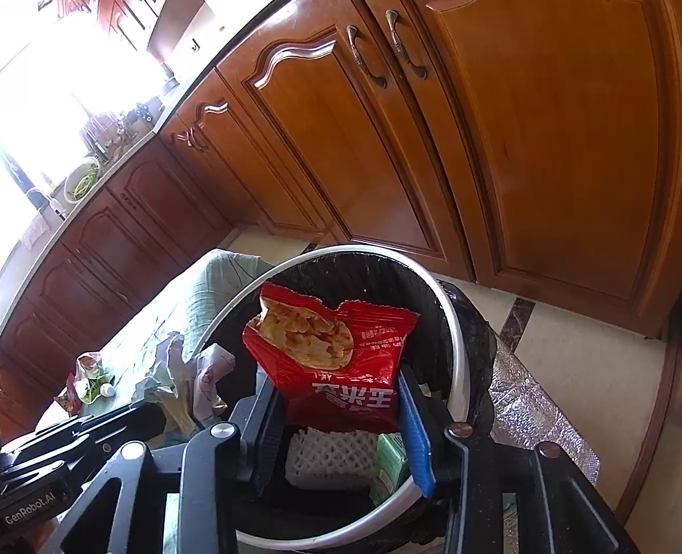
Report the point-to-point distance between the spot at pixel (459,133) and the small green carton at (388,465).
Just about 0.426 meters.
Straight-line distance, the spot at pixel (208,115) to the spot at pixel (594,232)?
Just about 0.986 meters.
